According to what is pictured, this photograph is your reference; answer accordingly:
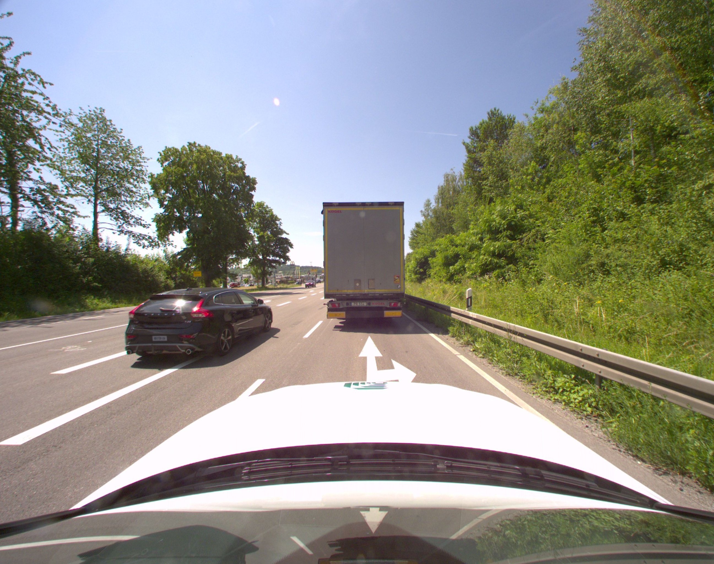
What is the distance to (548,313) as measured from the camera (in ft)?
25.1

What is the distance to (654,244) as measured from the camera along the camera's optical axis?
7.97 m

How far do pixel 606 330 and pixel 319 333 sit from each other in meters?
7.04

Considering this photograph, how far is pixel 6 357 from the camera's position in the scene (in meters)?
5.60

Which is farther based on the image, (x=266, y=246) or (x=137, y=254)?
(x=266, y=246)

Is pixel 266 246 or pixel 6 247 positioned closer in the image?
pixel 6 247

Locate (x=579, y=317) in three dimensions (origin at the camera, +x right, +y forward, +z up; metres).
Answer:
(5.44, 6.67, -0.91)

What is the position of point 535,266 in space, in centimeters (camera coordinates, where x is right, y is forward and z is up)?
(784, 1206, 62)

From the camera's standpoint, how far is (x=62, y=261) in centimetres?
1885

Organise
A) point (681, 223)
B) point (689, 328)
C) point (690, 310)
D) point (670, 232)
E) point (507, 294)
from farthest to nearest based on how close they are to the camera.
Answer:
1. point (507, 294)
2. point (670, 232)
3. point (681, 223)
4. point (690, 310)
5. point (689, 328)

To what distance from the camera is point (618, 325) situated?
566cm

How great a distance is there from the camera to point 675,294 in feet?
16.2

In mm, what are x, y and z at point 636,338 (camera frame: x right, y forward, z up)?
(5335, 5196, -1104)

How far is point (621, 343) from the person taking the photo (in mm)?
5175

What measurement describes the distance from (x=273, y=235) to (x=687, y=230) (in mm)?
54228

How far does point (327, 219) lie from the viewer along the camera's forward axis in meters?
8.42

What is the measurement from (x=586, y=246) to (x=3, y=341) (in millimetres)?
17897

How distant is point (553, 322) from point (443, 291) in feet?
33.6

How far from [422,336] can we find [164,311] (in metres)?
5.74

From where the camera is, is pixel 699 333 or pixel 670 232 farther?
pixel 670 232

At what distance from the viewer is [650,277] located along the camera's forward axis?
670 cm

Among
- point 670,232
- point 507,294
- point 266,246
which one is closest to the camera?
point 670,232

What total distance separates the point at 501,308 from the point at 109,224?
32429mm
